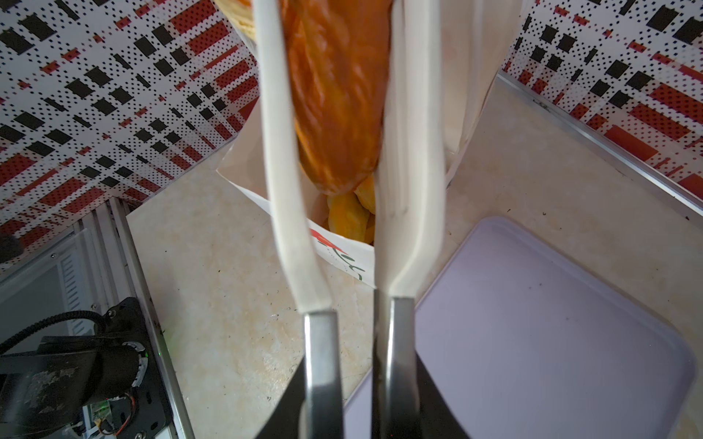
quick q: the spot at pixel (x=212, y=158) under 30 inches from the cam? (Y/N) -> Y
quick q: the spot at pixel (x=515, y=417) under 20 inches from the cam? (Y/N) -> Y
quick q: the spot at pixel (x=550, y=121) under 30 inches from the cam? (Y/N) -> Y
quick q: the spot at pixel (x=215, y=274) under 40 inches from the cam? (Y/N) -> Y
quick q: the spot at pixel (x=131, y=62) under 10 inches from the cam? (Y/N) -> N
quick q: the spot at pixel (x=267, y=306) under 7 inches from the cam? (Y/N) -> N
